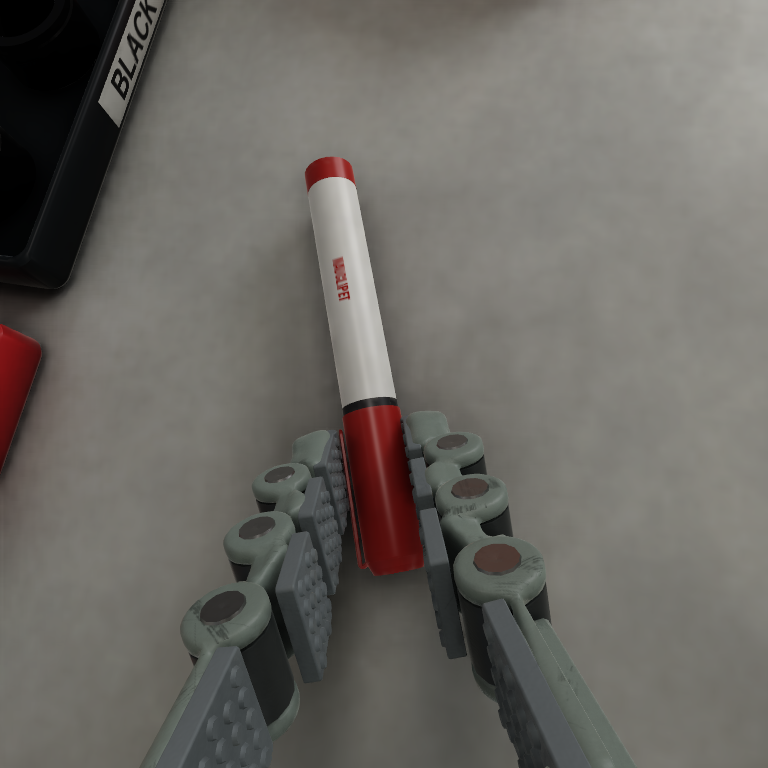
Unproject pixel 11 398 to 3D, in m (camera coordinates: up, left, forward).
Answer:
(-0.005, 0.131, 0.189)

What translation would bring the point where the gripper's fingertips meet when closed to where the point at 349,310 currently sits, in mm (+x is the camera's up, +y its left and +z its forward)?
(50, 8, 20)

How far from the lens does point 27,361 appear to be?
193 mm

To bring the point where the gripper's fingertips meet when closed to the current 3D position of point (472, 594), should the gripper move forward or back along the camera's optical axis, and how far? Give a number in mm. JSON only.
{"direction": "back", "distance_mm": 63}

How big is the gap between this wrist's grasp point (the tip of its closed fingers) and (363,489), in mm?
8

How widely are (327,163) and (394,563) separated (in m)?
0.130

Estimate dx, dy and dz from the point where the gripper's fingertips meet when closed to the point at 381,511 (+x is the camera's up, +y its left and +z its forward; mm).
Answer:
(-8, -2, 3)

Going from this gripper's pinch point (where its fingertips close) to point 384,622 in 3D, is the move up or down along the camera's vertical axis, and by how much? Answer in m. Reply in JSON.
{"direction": "down", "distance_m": 0.046}

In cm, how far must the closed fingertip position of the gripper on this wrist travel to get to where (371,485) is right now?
0.5

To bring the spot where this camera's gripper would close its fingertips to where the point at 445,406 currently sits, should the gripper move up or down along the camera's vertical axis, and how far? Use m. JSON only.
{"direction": "up", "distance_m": 0.020}

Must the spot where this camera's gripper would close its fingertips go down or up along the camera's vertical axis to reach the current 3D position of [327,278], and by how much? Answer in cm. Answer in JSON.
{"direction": "up", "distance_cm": 6.1}

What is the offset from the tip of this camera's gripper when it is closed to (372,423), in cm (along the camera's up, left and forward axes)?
(1.6, 0.1, 0.9)

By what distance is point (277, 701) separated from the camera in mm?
92

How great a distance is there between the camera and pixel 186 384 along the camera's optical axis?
193 millimetres

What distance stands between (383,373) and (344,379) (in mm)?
12

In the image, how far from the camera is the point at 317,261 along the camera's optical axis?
0.200m

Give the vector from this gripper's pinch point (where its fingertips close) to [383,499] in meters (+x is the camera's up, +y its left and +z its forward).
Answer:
(-0.005, -0.002, 0.003)

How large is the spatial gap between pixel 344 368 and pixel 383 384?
0.013 m

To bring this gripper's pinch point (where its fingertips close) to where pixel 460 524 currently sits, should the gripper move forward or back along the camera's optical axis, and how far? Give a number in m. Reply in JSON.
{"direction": "back", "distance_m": 0.044}

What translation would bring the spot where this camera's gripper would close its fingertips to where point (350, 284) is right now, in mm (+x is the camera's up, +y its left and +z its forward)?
(59, 8, 22)
